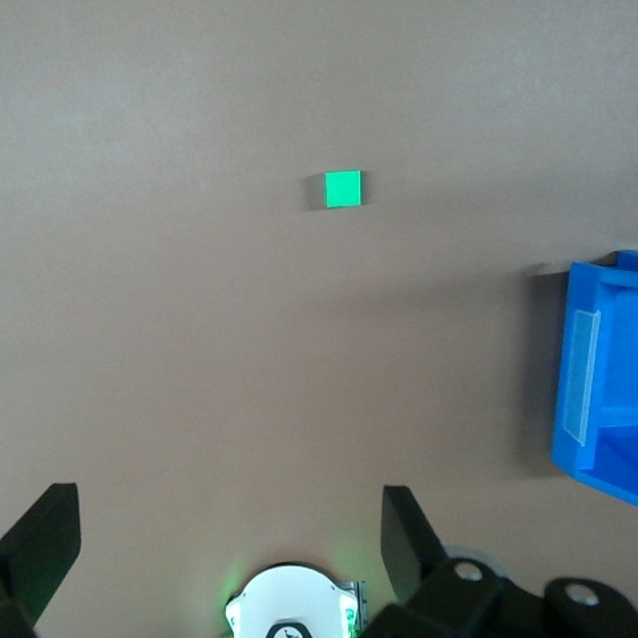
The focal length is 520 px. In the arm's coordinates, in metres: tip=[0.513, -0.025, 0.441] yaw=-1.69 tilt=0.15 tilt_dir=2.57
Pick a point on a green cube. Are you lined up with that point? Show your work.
Green cube: at (342, 182)
Going straight down, the gripper lands at: (280, 296)
Error right in the image ~ 0.065 m
Error up in the image ~ 0.120 m
Image right, in the arm's axes = (cos(yaw), sin(yaw)) = (cos(-1.69), sin(-1.69)) = (-0.119, -0.993)
Image up, in the arm's axes = (-sin(yaw), cos(yaw)) = (0.993, -0.119)
Move = error right * image right + error up * image up = 0.065 * (-0.119, -0.993) + 0.120 * (0.993, -0.119) = (0.111, -0.079) m
Goal = tip + move = (0.513, -0.025) + (0.111, -0.079) = (0.624, -0.104) m
Distance to move = sqrt(0.111**2 + (-0.079)**2) = 0.136 m
Lined up (within 0.02 m)? 0.136 >= 0.02, so no
